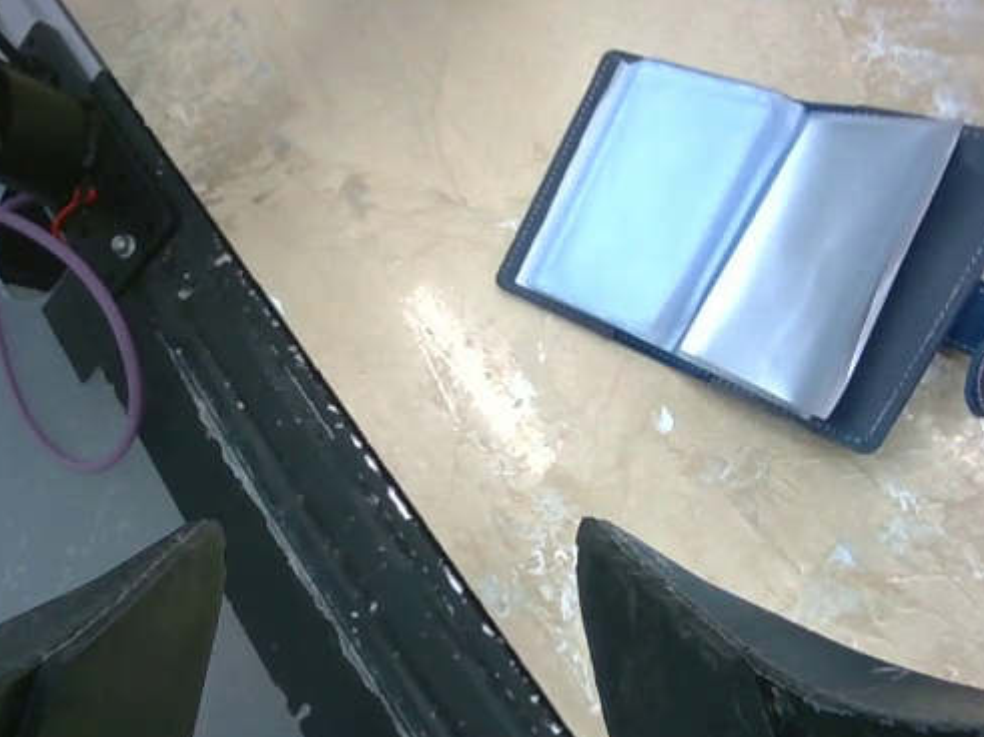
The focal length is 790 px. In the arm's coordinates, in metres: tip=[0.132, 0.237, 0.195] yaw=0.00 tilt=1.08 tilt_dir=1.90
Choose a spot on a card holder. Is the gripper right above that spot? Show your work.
Card holder: at (940, 305)
Where the gripper would land: (640, 532)
Error right in the image ~ 0.099 m
Error up in the image ~ 0.068 m
Image right, in the arm's axes = (cos(yaw), sin(yaw)) = (cos(0.00), sin(0.00)) = (1.000, 0.000)
Image up, in the arm's axes = (-sin(yaw), cos(yaw)) = (0.000, 1.000)
Move = error right * image right + error up * image up = 0.099 * (1.000, 0.000) + 0.068 * (0.000, 1.000) = (0.099, 0.068) m
Target = tip + move = (0.132, 0.237) + (0.099, 0.068) = (0.231, 0.305) m
Distance to move = sqrt(0.099**2 + 0.068**2) = 0.120 m
Lined up (within 0.02 m)? 0.120 >= 0.02, so no
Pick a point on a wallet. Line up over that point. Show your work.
Wallet: at (928, 235)
Where the gripper would land: (640, 532)
Error right in the image ~ 0.098 m
Error up in the image ~ 0.090 m
Image right, in the arm's axes = (cos(yaw), sin(yaw)) = (cos(0.00), sin(0.00)) = (1.000, 0.000)
Image up, in the arm's axes = (-sin(yaw), cos(yaw)) = (0.000, 1.000)
Move = error right * image right + error up * image up = 0.098 * (1.000, 0.000) + 0.090 * (0.000, 1.000) = (0.098, 0.090) m
Target = tip + move = (0.132, 0.237) + (0.098, 0.090) = (0.230, 0.327) m
Distance to move = sqrt(0.098**2 + 0.090**2) = 0.133 m
Lined up before the move (within 0.02 m)? 0.133 >= 0.02, so no
